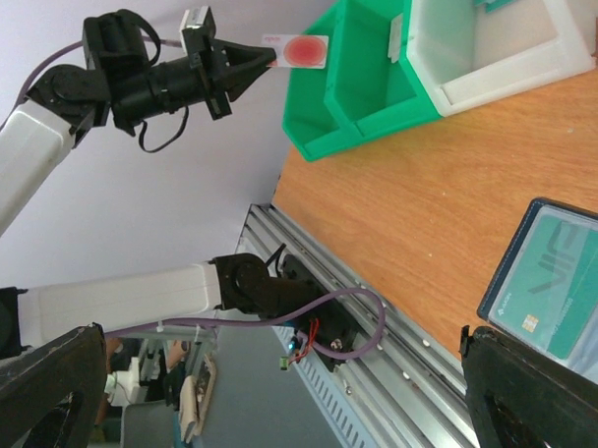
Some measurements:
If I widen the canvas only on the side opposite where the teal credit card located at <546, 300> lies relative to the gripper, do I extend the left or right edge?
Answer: Left.
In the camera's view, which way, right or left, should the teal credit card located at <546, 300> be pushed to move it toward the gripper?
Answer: Left.
